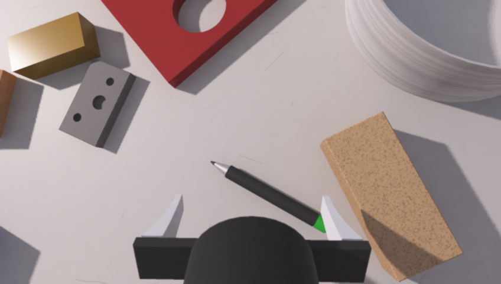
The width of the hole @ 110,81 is 0.3 in.
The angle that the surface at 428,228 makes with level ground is 0°.
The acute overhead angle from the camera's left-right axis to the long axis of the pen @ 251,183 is 29°.
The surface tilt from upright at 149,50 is 90°.
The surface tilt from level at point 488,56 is 0°.
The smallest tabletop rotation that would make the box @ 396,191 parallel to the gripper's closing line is 64°.
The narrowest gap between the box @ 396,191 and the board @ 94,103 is 6.6 in.
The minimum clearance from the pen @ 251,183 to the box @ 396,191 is 0.7 in.
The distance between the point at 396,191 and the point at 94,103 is 9.7 in.
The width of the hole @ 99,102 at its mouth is 0.5 in.
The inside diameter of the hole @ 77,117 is 0.3 in.
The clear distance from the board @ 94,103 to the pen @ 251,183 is 3.7 in.
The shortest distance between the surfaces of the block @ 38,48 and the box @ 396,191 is 8.2 in.
